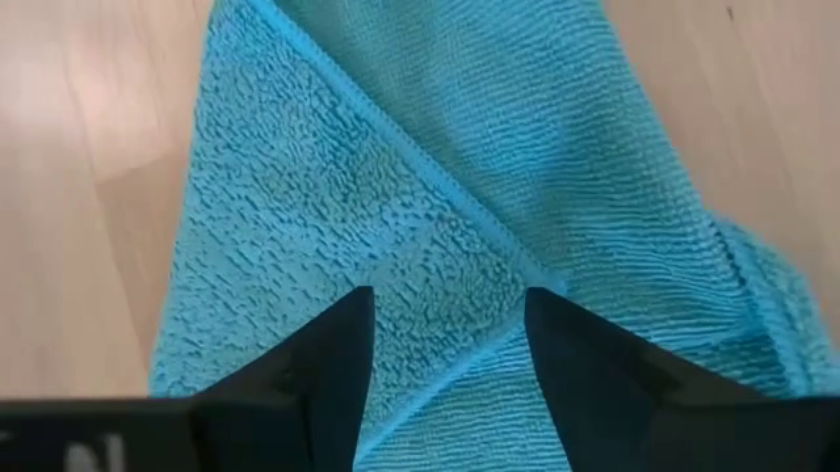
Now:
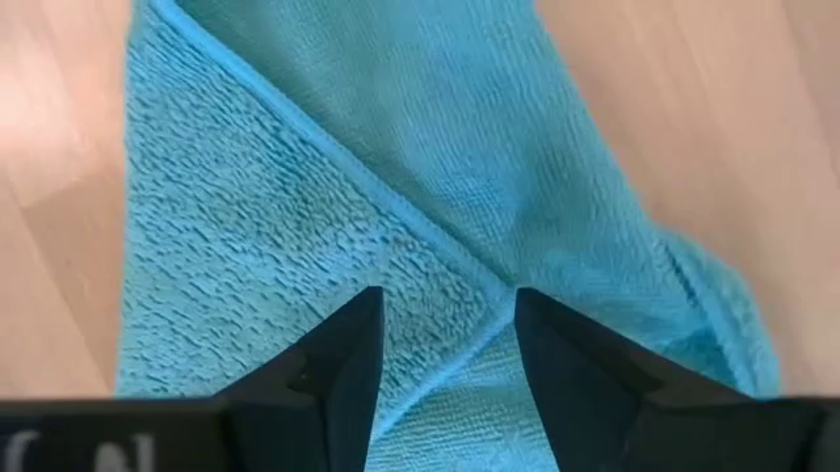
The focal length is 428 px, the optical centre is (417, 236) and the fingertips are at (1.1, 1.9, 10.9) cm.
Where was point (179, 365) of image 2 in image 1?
[215, 330]
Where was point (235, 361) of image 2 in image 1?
[269, 331]
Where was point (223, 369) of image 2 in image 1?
[257, 338]
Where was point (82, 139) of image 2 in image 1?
[159, 123]
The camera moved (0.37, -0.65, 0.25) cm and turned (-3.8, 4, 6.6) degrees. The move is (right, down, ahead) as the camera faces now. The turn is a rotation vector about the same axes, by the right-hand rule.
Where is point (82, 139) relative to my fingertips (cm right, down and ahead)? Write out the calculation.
In image 1: (159, 123)
Lens distortion: small
Without the rotation = (159, 123) rotated by (3.8, -4, -6.6) degrees = (97, 120)
Shift in y = 120 - 139 = -19 px
Pixels from centre = 120 - 236 = -116 px
Depth = (focal length * move down - pixels from centre * move ahead) / shift = (428 * (-0.65) - (-116) * 0.25) / (-19) = (-278.2 - (-29)) / (-19) = -249.2 / (-19) = 13.1 cm
Right of the camera = (x - centre x) * depth / focal length = (82 - 417) * 13.1 / 428 = -10.3 cm
Down from the camera = (y - centre y) * depth / focal length = (139 - 236) * 13.1 / 428 = -3.0 cm
Offset = (right, down, depth) - fingertips = (-10.3, -3.0, 13.1) - (1.1, 1.9, 10.9) = (-11.4, -4.9, 2.2) cm
If I closed now, would that point be between the fingertips? no
